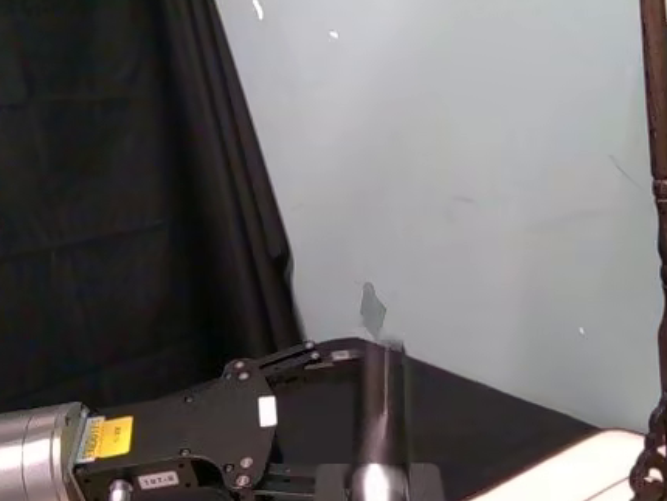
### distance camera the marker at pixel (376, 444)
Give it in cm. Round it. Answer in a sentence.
Its depth is about 16 centimeters.

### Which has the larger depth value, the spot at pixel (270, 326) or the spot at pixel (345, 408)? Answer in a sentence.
The spot at pixel (270, 326) is more distant.

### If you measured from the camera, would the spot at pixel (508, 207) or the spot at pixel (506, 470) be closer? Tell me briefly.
Closer: the spot at pixel (506, 470)

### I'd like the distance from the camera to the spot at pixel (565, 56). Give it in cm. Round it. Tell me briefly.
Looks like 43 centimeters.

